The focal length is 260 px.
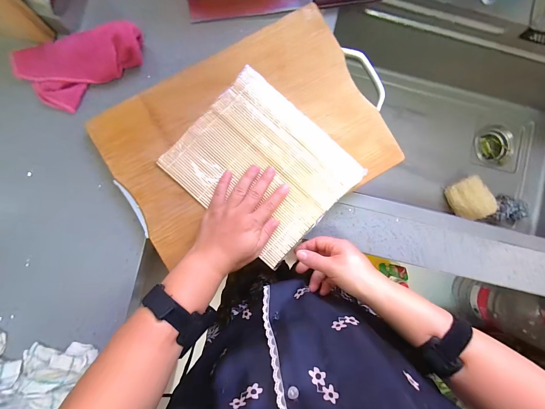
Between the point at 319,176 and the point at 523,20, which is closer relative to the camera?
the point at 319,176

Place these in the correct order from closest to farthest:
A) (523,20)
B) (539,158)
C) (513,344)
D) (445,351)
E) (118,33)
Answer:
(445,351), (118,33), (523,20), (539,158), (513,344)

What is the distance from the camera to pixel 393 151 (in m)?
0.402

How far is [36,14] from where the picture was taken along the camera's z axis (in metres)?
0.349

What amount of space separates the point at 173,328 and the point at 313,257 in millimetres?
190

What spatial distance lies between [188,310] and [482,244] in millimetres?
468

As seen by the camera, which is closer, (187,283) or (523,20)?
(187,283)

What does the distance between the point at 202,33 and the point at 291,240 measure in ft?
1.197

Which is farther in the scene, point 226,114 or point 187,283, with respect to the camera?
point 226,114

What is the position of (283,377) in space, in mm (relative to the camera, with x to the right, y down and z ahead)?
(11, 171, 254)

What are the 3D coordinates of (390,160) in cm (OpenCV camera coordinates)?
(18.5, -6.9, 40.2)

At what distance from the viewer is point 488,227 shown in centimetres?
42.6

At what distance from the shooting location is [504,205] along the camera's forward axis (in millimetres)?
617

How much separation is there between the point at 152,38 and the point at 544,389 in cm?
64.1

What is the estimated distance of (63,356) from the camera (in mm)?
371

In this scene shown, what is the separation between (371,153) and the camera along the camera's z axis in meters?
0.398

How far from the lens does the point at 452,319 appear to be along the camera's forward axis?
28.8cm

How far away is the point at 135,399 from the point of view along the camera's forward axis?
234mm

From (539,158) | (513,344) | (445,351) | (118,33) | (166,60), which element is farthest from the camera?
(513,344)

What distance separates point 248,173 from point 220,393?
26.3 centimetres

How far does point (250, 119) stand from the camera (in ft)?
1.260

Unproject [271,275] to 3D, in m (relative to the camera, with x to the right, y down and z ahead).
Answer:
(-0.002, 0.139, 0.506)

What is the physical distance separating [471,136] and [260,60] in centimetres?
59.6
